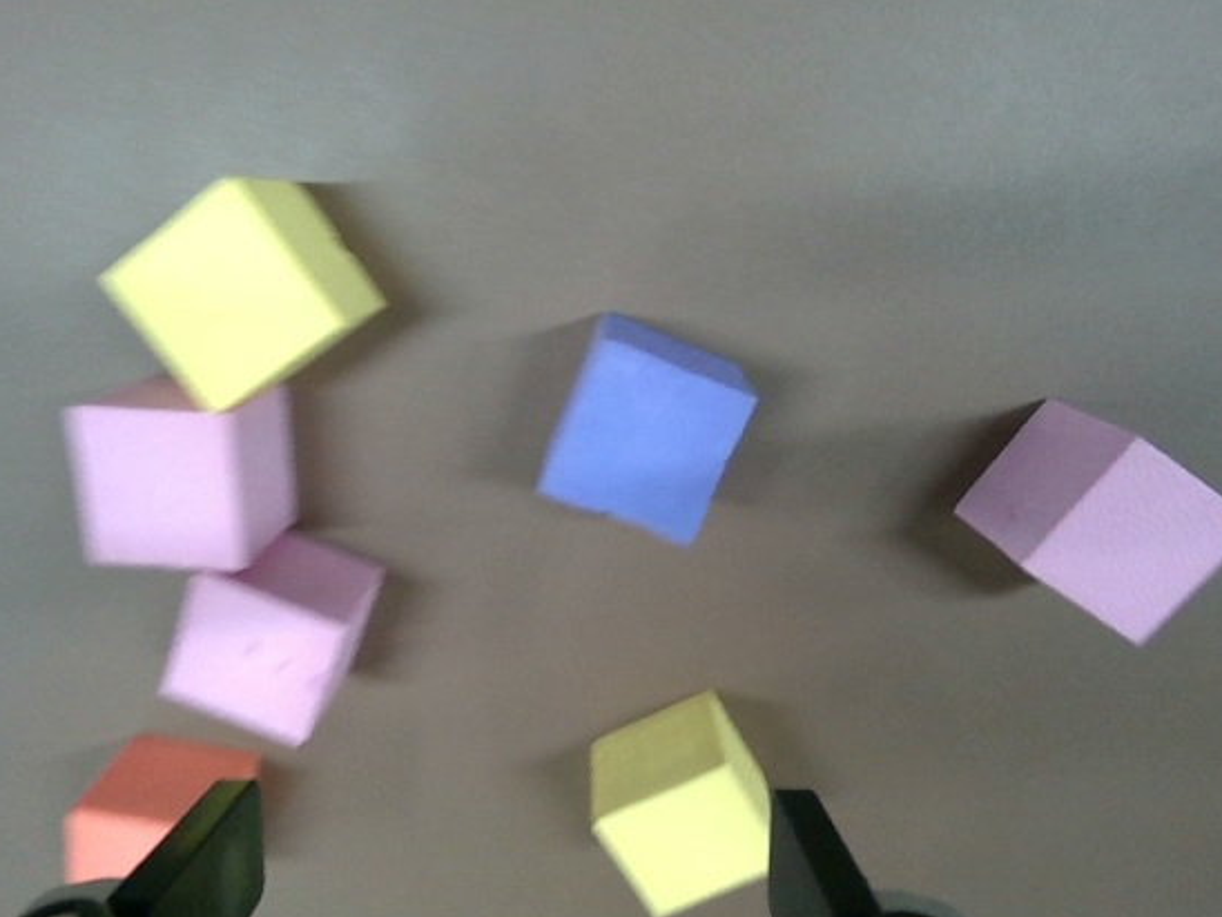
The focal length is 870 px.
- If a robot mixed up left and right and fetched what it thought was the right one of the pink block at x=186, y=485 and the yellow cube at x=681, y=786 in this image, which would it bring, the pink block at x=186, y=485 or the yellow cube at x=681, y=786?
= the pink block
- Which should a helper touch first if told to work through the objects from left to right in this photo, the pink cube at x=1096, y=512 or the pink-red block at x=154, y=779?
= the pink-red block
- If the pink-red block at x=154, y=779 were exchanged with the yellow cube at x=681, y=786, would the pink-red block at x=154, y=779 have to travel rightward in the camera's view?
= yes
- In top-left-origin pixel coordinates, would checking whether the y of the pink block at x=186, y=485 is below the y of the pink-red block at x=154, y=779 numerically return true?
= yes
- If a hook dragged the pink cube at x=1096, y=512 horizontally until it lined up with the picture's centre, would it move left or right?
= left
